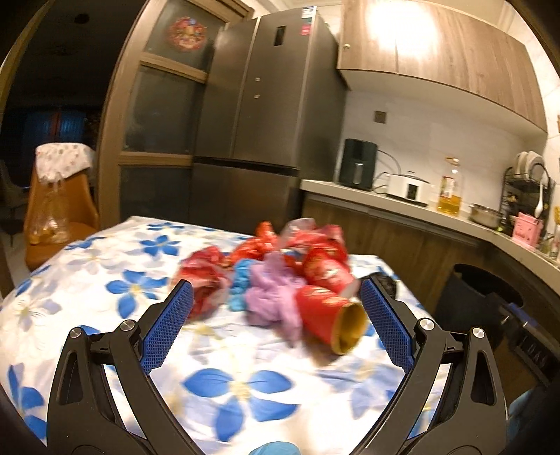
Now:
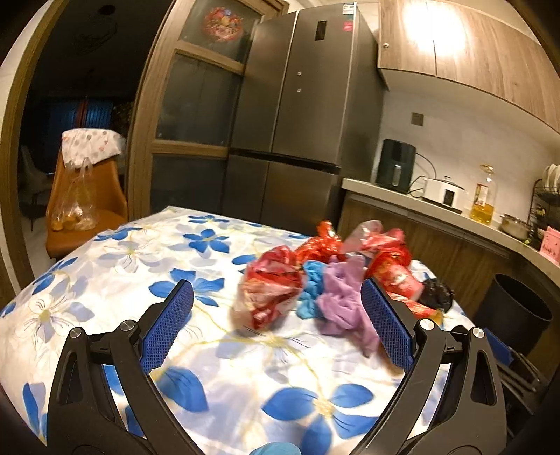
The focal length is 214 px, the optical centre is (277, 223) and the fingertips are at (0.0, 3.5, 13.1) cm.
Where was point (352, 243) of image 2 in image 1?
[281, 241]
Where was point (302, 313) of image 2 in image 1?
[232, 306]
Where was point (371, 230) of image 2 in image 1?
[302, 228]
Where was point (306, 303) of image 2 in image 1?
[236, 297]
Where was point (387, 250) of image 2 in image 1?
[318, 246]
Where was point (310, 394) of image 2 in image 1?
[227, 376]
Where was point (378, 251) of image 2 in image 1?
[309, 247]
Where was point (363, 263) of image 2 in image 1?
[285, 259]
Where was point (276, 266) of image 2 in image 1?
[199, 263]
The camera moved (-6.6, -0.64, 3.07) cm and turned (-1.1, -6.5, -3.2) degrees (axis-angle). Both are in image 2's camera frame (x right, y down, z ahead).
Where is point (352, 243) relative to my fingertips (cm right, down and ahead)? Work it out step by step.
Same point in image 1: (281, 241)
Lens distortion: too large to triangulate
Depth ~ 29.9 cm
Right of the camera ~ 10.9 cm
Down from the camera ~ 3.0 cm
From the fingertips = (right, down, depth) - fingertips = (10.9, 3.0, 29.9) - (0.0, 3.5, 13.1) = (10.9, -0.5, 16.8) cm
Would closing now pinch that exact spot? no
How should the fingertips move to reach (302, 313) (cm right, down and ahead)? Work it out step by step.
Same point in image 1: (232, 306)
Lens distortion: too large to triangulate
Depth ~ 24.3 cm
Right of the camera ~ 3.0 cm
Down from the camera ~ 11.0 cm
From the fingertips = (right, down, depth) - fingertips = (3.0, 11.0, 24.3) - (0.0, 3.5, 13.1) = (3.0, 7.5, 11.2) cm
Would closing now pinch that exact spot? no
